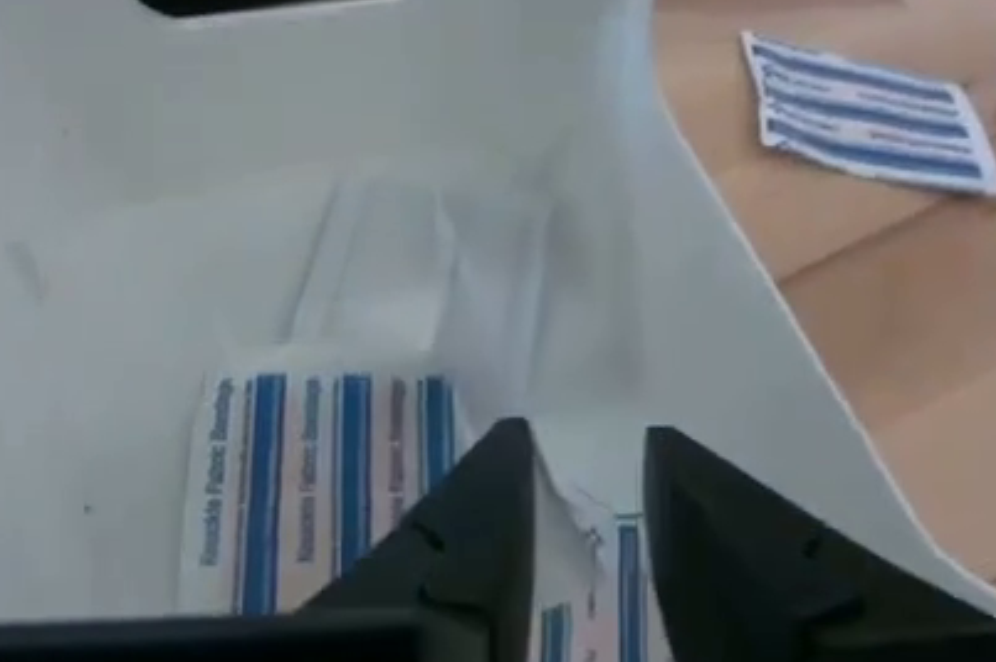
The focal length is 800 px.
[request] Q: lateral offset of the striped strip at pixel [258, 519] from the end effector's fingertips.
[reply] left 64 millimeters
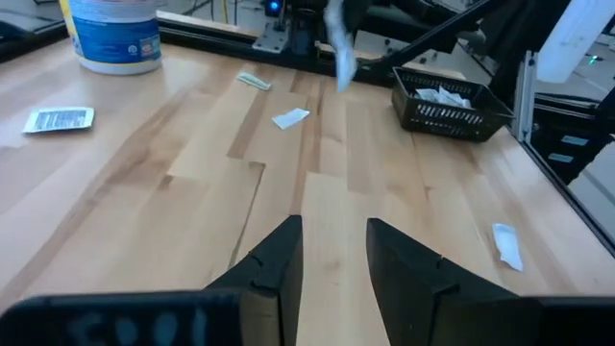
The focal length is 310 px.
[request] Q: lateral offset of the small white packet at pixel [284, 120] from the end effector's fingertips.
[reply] left 44 millimeters
